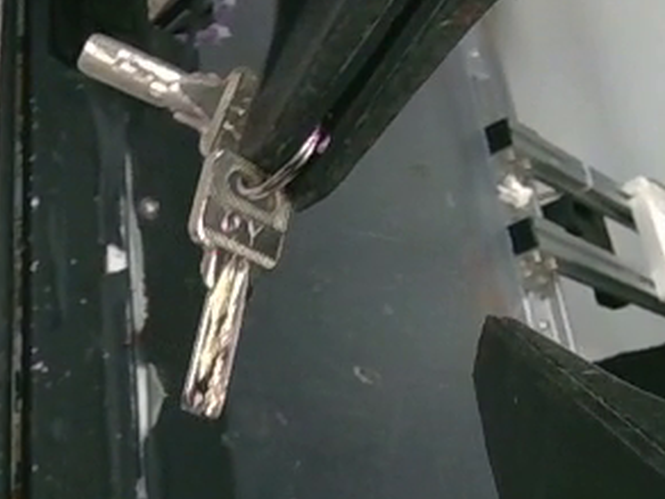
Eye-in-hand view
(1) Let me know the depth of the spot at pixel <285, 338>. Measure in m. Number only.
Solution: 0.566
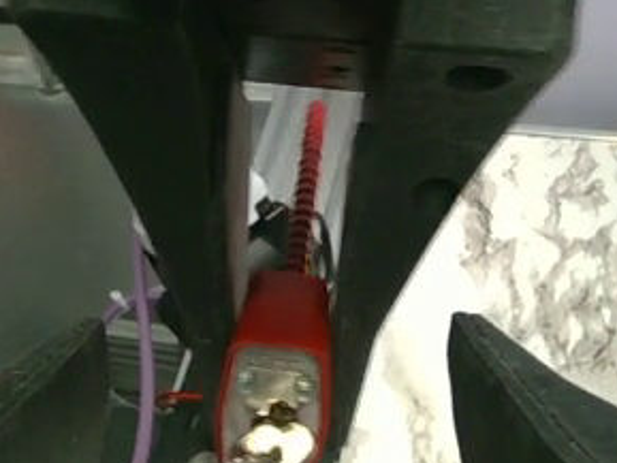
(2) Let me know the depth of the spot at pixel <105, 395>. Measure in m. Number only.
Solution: 0.138
